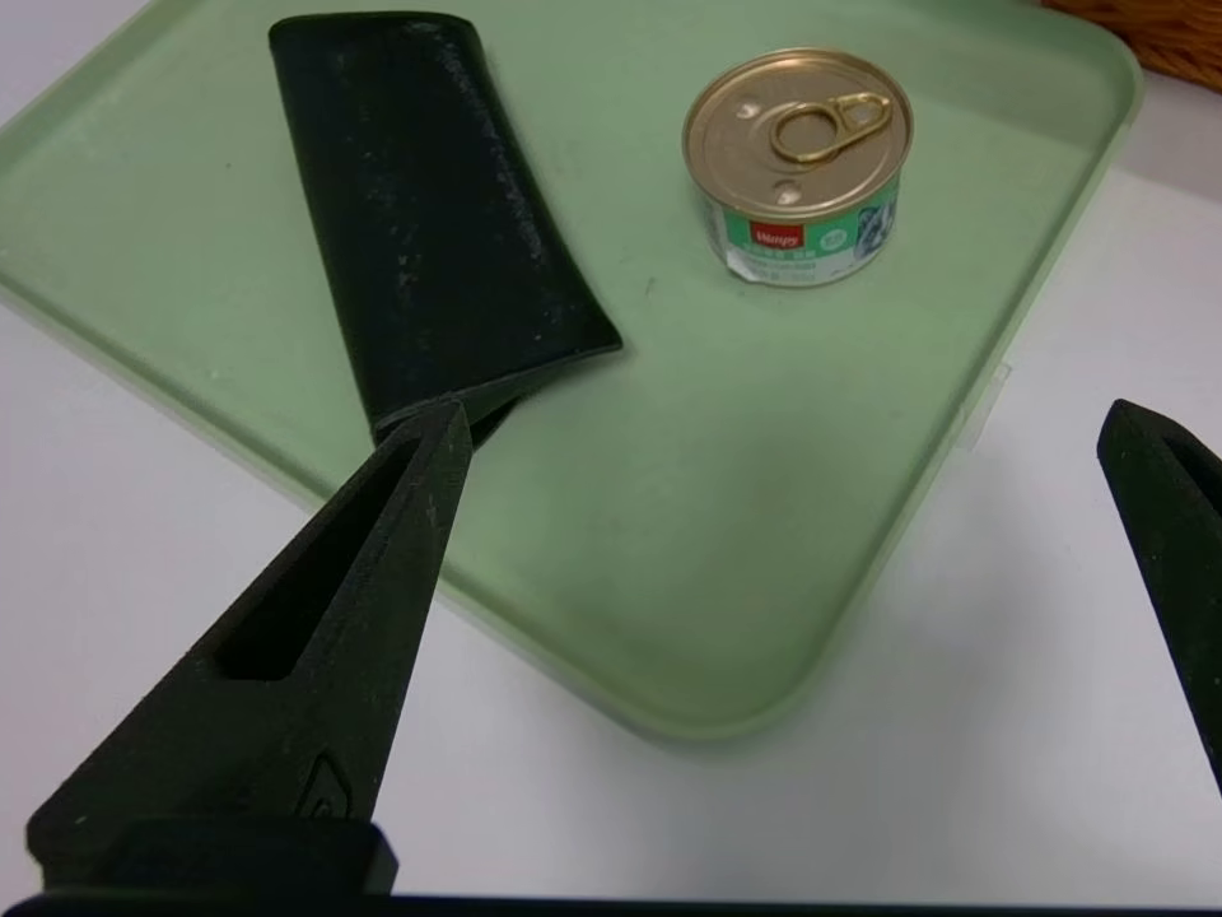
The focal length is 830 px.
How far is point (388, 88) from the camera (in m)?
0.267
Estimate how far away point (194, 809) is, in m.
0.061
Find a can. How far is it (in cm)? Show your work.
Location: (797, 135)
Endpoints: (688, 167), (900, 167)
Apparent span = 900 − 688 = 212 px
True span ≈ 6.0 cm
Distance = focal length × true span ÷ apparent span = 830 × 6.0 ÷ 212 = 23.5 cm
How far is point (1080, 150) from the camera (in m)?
0.268
